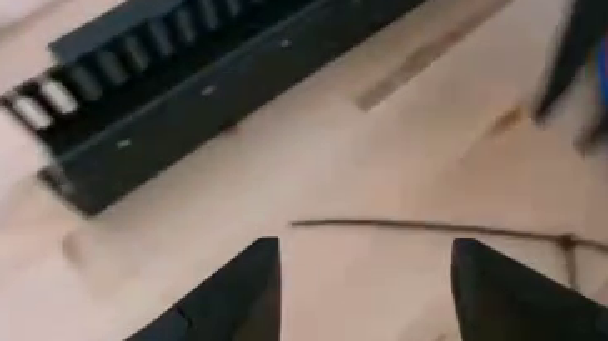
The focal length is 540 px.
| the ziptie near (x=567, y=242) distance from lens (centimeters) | 24.7 |
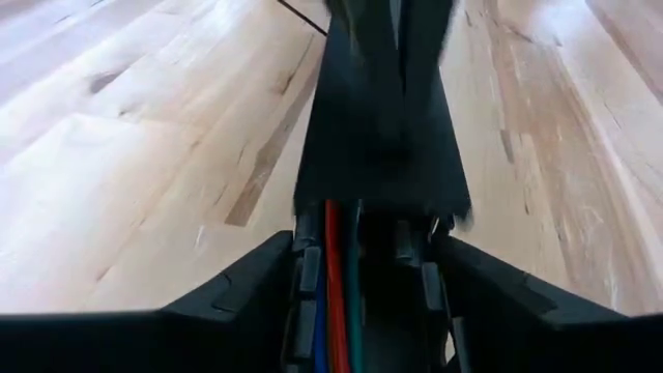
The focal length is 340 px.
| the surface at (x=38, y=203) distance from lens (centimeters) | 15.2 |
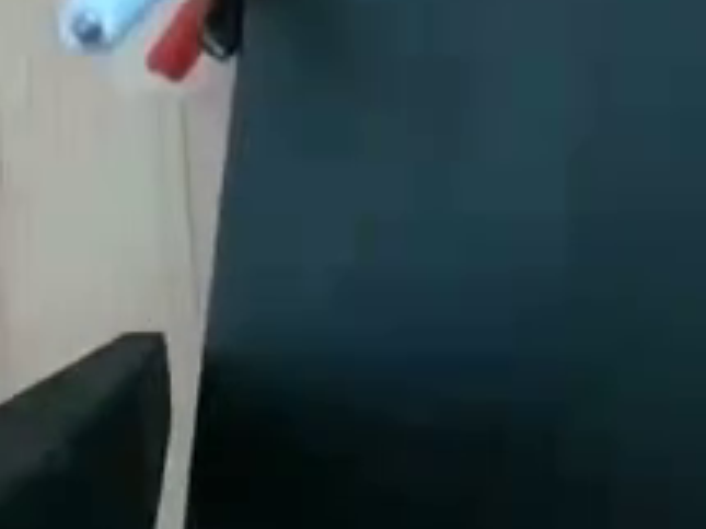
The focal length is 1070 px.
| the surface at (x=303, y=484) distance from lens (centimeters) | 10.5 |
